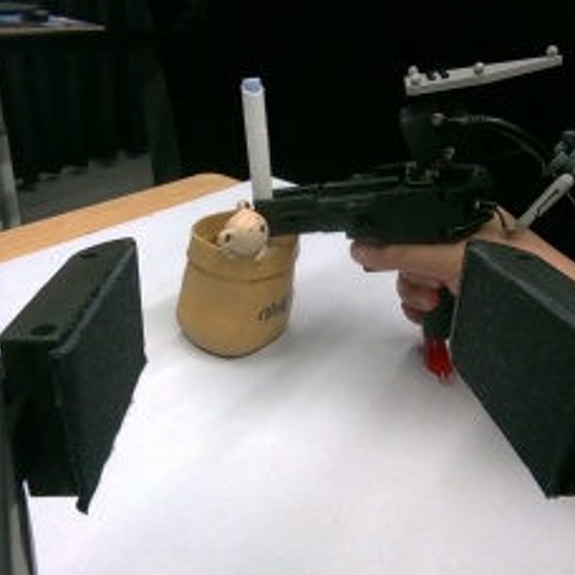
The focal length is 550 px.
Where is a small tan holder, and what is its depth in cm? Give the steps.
Pixel: (235, 296)
Edges: (185, 276), (292, 296)
Apparent span = √((292 − 185)² + (296 − 276)²) = 109 px
Real span ≈ 7.4 cm
Distance from the camera = focal length × real span / apparent span = 550 × 7.4 / 109 = 37.3 cm
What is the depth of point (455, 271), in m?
0.32
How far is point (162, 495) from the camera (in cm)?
27.3
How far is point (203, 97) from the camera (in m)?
1.49
